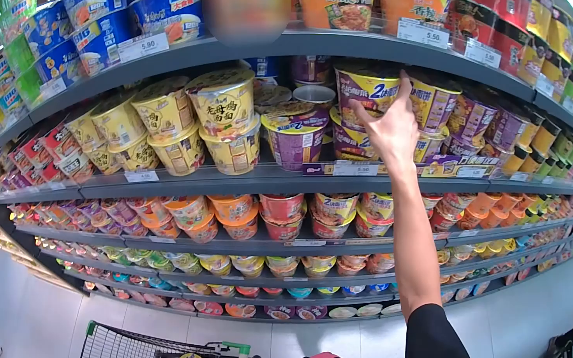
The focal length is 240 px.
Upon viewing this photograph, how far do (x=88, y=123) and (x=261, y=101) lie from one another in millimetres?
445

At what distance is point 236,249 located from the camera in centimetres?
72.9

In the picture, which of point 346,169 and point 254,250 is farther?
point 254,250

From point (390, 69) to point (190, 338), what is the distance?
1764 mm

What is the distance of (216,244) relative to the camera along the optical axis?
2.359 ft

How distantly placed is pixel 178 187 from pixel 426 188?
655 mm

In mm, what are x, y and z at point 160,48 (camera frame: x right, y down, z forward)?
(-194, -217, 307)

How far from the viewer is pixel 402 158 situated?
0.358m

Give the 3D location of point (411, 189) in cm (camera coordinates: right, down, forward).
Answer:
(20.4, 1.3, 35.4)

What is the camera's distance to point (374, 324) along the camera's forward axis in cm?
124.0

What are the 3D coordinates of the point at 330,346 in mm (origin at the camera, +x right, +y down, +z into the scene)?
(301, 1042, 1233)

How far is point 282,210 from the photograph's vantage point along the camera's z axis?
65.5 cm

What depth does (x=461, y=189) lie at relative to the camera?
1.848 feet

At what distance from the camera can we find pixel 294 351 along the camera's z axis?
1.233 meters

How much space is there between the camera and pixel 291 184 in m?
0.566

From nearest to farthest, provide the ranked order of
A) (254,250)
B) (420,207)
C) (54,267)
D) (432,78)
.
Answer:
(420,207) < (432,78) < (254,250) < (54,267)

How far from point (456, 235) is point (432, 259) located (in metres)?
0.520

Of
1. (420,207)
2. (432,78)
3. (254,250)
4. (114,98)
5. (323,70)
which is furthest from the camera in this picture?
(254,250)

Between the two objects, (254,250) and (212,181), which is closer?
(212,181)

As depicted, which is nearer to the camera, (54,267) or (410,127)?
(410,127)

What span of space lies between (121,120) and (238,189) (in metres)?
0.331

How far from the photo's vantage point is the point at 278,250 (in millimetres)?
726

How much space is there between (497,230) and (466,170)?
521mm
